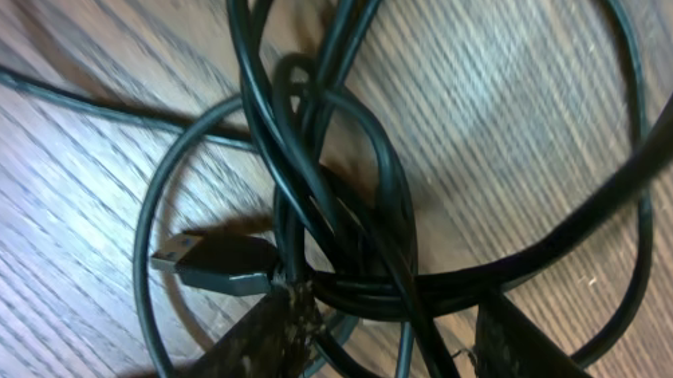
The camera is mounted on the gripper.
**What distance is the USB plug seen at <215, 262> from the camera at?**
Close to 0.126 metres.

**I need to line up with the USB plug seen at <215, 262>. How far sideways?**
Estimate: 0.053 metres to the left.

